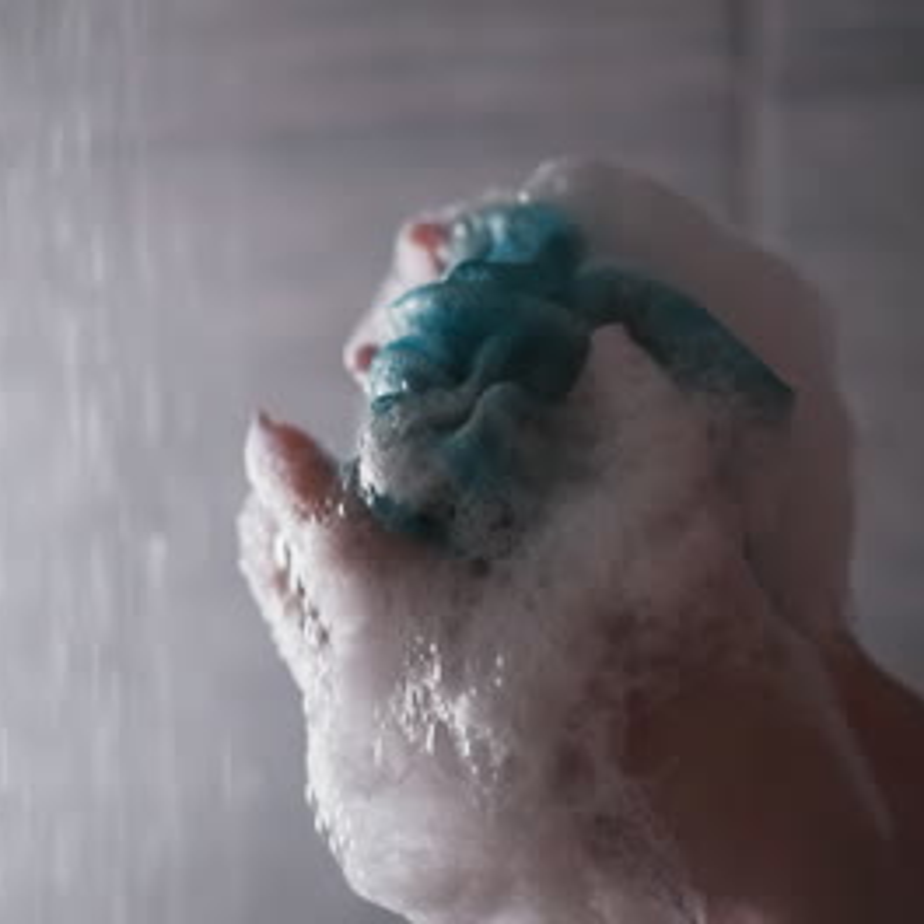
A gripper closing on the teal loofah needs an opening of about 8.5cm.
